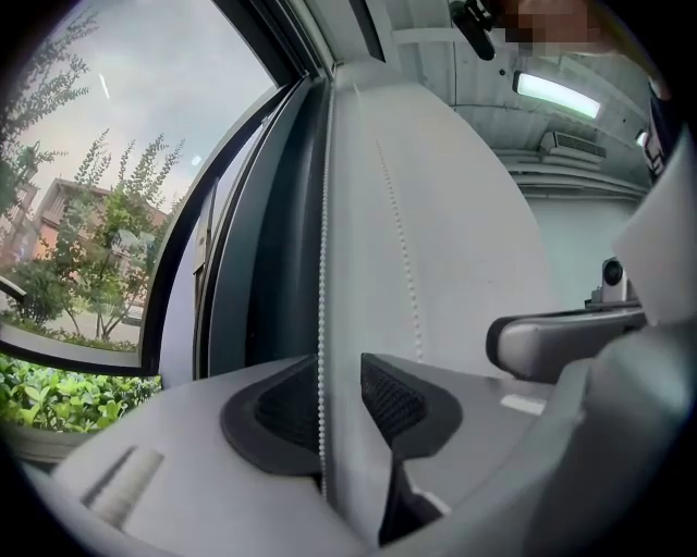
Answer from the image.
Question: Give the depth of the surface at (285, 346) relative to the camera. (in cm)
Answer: Looks like 13 centimetres.

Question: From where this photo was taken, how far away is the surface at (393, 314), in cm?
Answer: It's roughly 14 centimetres from the lens.

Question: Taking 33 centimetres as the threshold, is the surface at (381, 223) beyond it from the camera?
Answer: No.

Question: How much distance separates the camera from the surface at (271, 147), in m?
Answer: 0.16 metres from the camera.

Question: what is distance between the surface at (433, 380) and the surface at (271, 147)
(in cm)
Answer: Just about 26 centimetres.

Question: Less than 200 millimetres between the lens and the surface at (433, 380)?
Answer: Yes.

